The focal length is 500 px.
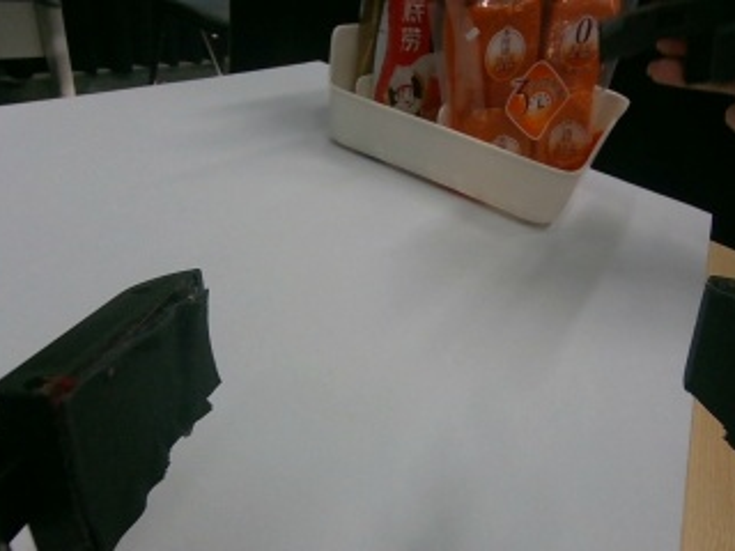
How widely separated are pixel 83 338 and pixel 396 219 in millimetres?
296

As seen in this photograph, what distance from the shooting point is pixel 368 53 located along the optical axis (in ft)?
1.360

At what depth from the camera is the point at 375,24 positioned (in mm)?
398

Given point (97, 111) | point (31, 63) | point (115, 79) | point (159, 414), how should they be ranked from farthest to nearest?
1. point (115, 79)
2. point (31, 63)
3. point (97, 111)
4. point (159, 414)

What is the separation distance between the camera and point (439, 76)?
0.392 metres

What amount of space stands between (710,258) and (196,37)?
242.7 centimetres

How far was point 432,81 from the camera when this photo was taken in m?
0.403

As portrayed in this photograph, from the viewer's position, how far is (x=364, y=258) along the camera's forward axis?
305 mm

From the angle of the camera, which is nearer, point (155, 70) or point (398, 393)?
point (398, 393)

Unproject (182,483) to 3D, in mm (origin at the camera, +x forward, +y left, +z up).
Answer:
(173, 62, -71)

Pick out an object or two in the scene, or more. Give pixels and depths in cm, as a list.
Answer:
- bin [490,166]: 37.0 cm

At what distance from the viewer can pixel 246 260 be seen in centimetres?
28.2

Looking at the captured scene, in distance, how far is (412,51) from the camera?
0.389 m

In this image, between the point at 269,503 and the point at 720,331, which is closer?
the point at 720,331

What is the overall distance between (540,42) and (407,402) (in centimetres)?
27.2

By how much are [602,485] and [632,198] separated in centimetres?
36.1

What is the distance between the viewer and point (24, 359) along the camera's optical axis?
20.2cm

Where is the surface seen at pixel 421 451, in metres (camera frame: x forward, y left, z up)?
(0.199, -0.022, -0.071)
